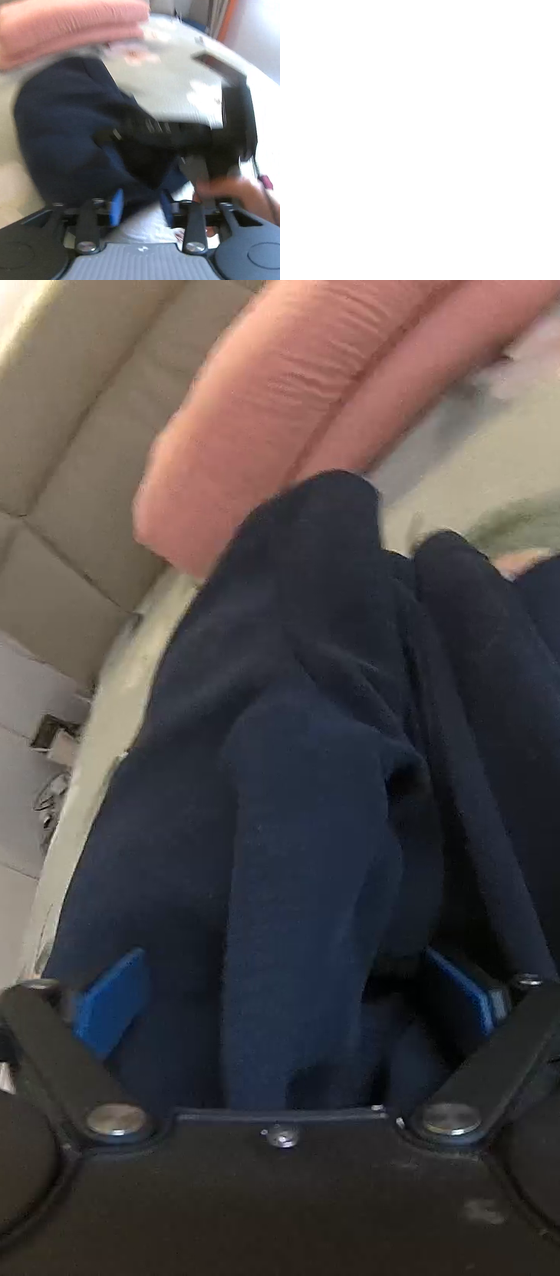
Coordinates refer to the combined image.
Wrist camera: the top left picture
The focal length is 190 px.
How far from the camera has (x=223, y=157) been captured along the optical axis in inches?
6.67

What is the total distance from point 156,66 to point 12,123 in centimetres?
47.5

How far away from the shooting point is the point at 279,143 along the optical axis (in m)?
0.43

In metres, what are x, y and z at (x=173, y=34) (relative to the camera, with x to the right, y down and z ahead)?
(0.178, -0.578, 0.895)

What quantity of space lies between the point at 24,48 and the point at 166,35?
0.67 metres

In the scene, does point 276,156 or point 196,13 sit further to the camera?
point 196,13

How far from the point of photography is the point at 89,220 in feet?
0.25

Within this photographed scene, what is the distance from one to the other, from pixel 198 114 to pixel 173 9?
4.143 feet

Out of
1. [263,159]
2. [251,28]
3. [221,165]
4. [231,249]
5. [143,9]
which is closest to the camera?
[231,249]

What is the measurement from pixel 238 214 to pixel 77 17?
703 millimetres

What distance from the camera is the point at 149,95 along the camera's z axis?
0.48 metres

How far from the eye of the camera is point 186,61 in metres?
0.68

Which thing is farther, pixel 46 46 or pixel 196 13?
pixel 196 13

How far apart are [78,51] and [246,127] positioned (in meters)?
0.65

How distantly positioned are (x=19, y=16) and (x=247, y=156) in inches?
28.42

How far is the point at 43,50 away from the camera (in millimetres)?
548

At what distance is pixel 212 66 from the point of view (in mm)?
693

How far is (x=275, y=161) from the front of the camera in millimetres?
383

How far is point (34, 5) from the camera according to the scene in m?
0.50

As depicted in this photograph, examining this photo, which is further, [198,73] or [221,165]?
[198,73]

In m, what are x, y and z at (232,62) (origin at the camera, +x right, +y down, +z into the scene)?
(0.455, -0.387, 0.793)

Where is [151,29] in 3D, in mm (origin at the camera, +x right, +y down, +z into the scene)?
(60, -603, 896)

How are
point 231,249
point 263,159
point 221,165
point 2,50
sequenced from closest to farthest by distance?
point 231,249 < point 221,165 < point 263,159 < point 2,50
